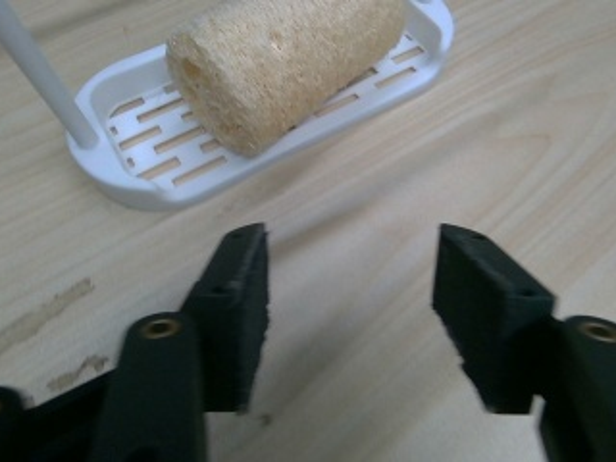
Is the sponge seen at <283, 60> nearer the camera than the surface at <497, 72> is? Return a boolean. True
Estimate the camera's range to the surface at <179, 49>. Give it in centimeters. 13.8 centimeters
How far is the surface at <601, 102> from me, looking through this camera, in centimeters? 18.4 centimeters
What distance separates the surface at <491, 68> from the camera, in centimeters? 19.2 centimeters
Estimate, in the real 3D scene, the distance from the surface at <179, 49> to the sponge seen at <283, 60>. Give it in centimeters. 3.4 centimeters
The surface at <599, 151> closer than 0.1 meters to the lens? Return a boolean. False
